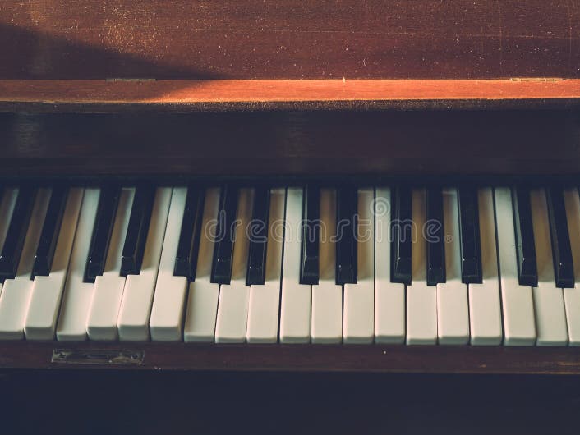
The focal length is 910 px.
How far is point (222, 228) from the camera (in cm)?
71.3
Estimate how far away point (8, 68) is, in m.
0.66
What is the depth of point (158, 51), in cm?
66.5
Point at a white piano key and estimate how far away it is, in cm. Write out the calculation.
Pixel: (509, 277)
Opposite edges: (499, 187), (521, 345)
Apparent size = √((521 − 499)² + (345 − 187)²) = 160 px
Physical size ≈ 12.0 cm
Depth = focal length × physical size ÷ apparent size = 910 × 12.0 ÷ 160 = 68.2 cm
